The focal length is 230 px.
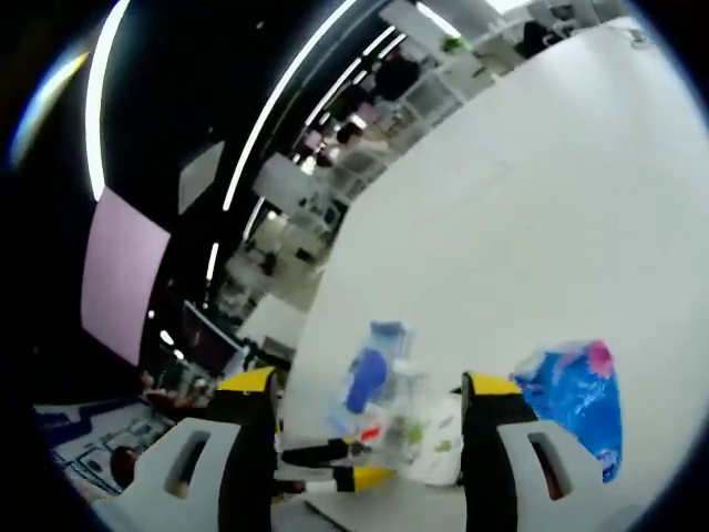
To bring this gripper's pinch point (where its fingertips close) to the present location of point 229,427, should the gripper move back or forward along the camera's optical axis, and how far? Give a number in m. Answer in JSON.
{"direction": "back", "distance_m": 0.072}

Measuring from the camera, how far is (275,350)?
191.6cm

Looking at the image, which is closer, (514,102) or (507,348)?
(507,348)

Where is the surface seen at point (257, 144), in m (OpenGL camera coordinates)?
(-2.426, 2.816, -4.281)

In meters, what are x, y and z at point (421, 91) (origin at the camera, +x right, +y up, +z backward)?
(0.469, 1.526, -1.527)

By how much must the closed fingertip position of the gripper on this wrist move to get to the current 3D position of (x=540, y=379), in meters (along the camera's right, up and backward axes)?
(0.135, -0.037, -0.014)

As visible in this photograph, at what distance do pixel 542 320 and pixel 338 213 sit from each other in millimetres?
3278

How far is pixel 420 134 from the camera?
205.4 cm

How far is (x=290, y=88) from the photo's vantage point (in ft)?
11.741

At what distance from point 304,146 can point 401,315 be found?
354.2 cm

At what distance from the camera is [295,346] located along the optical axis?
202.7 centimetres

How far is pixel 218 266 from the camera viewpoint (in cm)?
463.6

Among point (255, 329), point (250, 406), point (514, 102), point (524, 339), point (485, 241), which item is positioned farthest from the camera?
point (255, 329)

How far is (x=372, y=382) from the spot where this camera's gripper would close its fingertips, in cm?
24.0

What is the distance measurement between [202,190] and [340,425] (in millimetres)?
3822

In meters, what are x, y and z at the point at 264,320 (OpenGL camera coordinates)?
(-0.936, -0.459, -1.976)

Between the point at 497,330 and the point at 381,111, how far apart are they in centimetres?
342.9

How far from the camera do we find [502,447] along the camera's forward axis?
48mm

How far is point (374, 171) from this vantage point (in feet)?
7.480

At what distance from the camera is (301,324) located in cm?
219.2

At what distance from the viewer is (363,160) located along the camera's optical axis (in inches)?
86.00

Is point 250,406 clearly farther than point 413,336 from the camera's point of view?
No

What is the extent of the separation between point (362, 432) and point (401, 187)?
2.268 ft

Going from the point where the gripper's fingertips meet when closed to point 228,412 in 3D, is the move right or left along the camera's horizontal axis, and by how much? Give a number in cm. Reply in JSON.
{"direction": "left", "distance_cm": 6.2}

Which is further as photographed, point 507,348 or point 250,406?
point 507,348

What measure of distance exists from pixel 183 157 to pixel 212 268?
317.9 centimetres

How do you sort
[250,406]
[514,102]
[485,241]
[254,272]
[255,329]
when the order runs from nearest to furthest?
[250,406] → [485,241] → [514,102] → [255,329] → [254,272]
